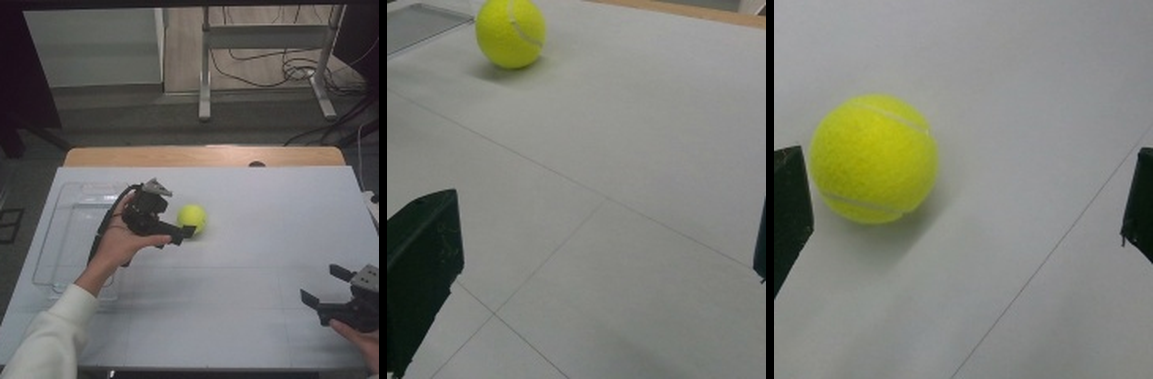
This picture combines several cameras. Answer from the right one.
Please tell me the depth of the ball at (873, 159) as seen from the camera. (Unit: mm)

161mm from the camera.

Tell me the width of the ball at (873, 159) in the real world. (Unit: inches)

Roughly 2.4in.

